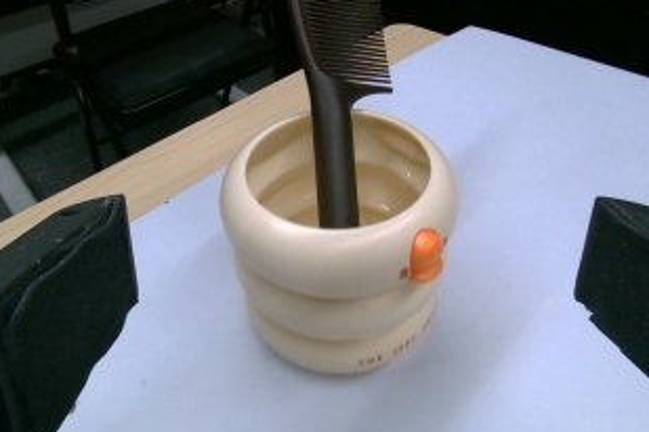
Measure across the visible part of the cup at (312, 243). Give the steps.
True size ≈ 8.4 cm
Endpoints: (232, 243), (446, 243)
Apparent size = 446 − 232 = 214 px
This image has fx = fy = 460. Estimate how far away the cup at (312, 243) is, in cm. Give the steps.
Depth = focal length × true size ÷ apparent size = 460 × 8.4 ÷ 214 = 18.1 cm
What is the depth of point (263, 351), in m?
0.239
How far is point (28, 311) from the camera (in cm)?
6.2
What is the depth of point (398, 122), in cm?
21.1
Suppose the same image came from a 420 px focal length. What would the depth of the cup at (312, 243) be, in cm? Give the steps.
Depth = focal length × true size ÷ apparent size = 420 × 8.4 ÷ 214 = 16.5 cm
